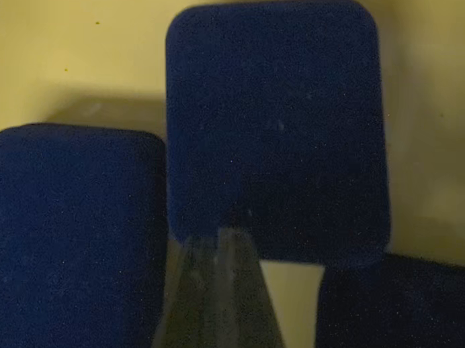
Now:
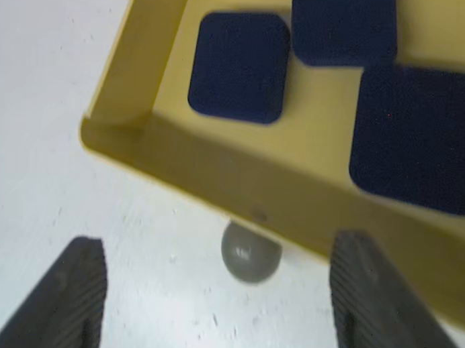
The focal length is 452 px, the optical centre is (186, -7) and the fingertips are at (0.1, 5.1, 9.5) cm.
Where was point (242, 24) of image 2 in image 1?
[66, 163]
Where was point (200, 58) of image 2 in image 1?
out of view
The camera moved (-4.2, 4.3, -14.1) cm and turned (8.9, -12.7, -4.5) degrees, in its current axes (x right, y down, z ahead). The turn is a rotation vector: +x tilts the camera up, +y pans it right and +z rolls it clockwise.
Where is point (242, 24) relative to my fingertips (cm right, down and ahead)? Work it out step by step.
Match in image 1: (66, 163)
Lens distortion: small
With the camera's turn undone = (66, 163) rotated by (-8.9, 12.7, 4.5) degrees = (148, 234)
Parallax in y = 234 - 24 = 210 px
Pixels from centre = 234 - (-7) = 241 px
Depth = (focal length × move down - pixels from centre × move ahead) / parallax = (452 × 4.3 - 241 × (-14.1)) / 210 = (1943.6 - (-3398.1)) / 210 = 5341.7 / 210 = 25.4 cm
Right of the camera ≈ 3.2 cm
Down from the camera ≈ 1.6 cm
Offset = (right, down, depth) - fingertips = (3.2, 1.6, 25.4) - (0.1, 5.1, 9.5) = (3.1, -3.5, 15.9) cm
If I closed now, would that point be between the fingertips? no
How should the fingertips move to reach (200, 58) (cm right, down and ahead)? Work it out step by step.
Match in image 1: out of view, so can't triangulate
Depth by eye ≈ 26.0 cm
Right of the camera ≈ 0.8 cm
Down from the camera ≈ 3.5 cm
Offset = (right, down, depth) - fingertips = (0.8, 3.5, 26.0) - (0.1, 5.1, 9.5) = (0.7, -1.6, 16.5) cm
If I closed now, would that point be between the fingertips? no
